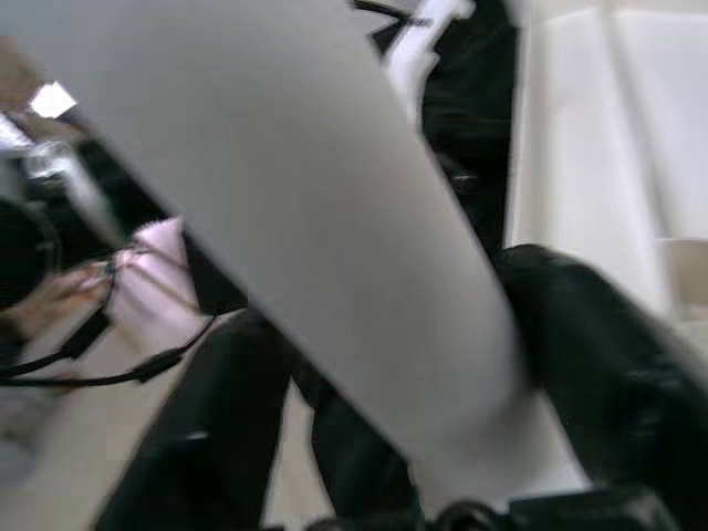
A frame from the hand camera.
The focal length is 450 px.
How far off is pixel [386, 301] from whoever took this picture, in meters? About 0.064 m.
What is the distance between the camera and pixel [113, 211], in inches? The camera is 9.9 in from pixel [113, 211].
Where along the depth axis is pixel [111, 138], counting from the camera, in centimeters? It's 6.1 cm away.
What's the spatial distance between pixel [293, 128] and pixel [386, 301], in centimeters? Roughly 2.8 cm in a straight line.
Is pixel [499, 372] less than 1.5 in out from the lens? No
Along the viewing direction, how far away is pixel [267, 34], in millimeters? Approximately 63 mm.
